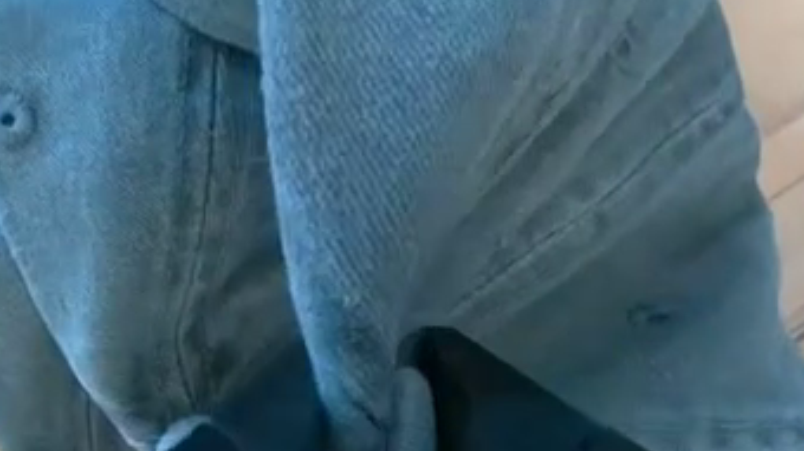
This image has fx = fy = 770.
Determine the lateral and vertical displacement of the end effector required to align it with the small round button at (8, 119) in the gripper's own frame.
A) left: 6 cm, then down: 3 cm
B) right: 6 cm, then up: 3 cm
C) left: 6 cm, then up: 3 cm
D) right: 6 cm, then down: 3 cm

C) left: 6 cm, then up: 3 cm

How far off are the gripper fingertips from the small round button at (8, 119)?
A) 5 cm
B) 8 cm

B) 8 cm

